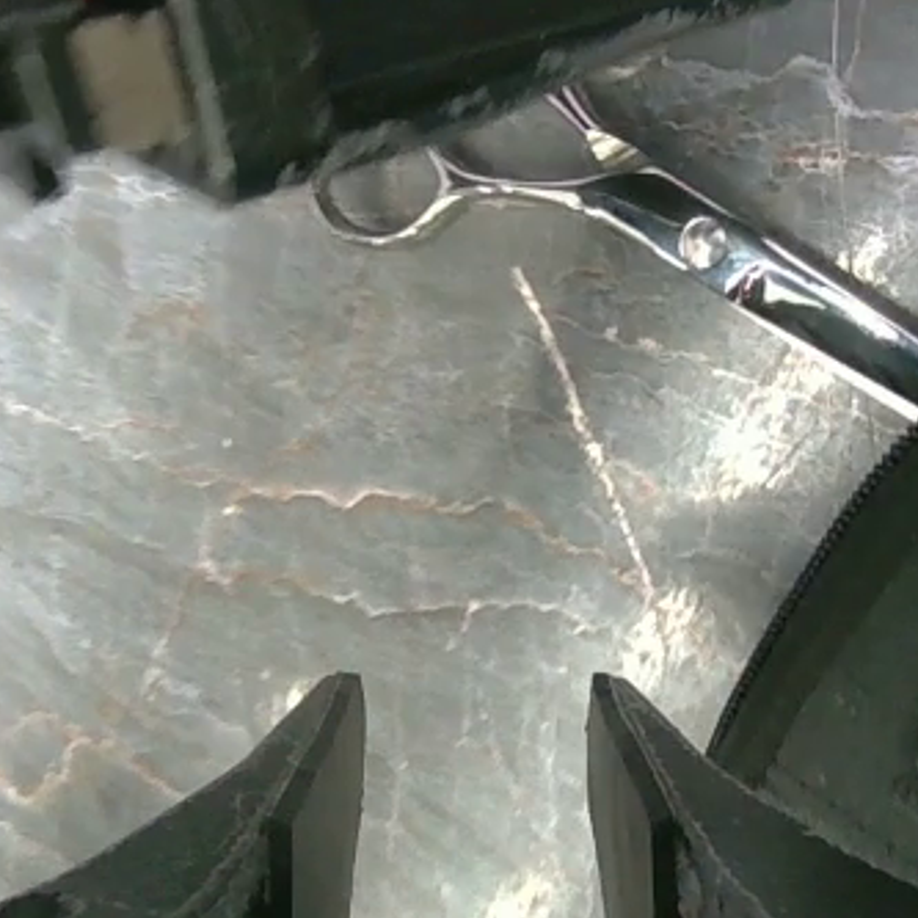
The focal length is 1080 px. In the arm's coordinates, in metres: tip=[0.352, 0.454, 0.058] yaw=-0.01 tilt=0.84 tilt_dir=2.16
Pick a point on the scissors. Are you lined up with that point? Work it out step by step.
Scissors: at (776, 279)
Going straight down, the gripper lands at: (622, 625)
Error right in the picture ≈ 0.025 m
Error up in the picture ≈ 0.057 m
Picture right, in the arm's axes = (cos(yaw), sin(yaw)) = (cos(-0.01), sin(-0.01)) = (1.000, -0.010)
Picture up, in the arm's axes = (-sin(yaw), cos(yaw)) = (0.010, 1.000)
Move = error right × picture right + error up × picture up = 0.025 × (1.000, -0.010) + 0.057 × (0.010, 1.000) = (0.026, 0.057) m
New position = tip + move = (0.352, 0.454) + (0.026, 0.057) = (0.378, 0.511) m
Distance to move = √(0.026² + 0.057²) = 0.063 m
Lined up (within 0.02 m)? 0.063 ≥ 0.02, so no
